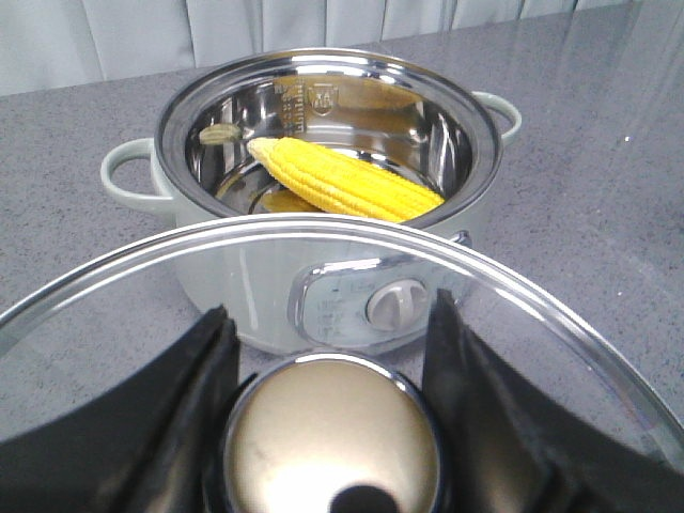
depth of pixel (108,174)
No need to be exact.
13 in
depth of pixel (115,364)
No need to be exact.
15 in
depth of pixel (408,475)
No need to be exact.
4 in
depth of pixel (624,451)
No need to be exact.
3 in
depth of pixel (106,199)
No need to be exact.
20 in
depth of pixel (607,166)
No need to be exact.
23 in
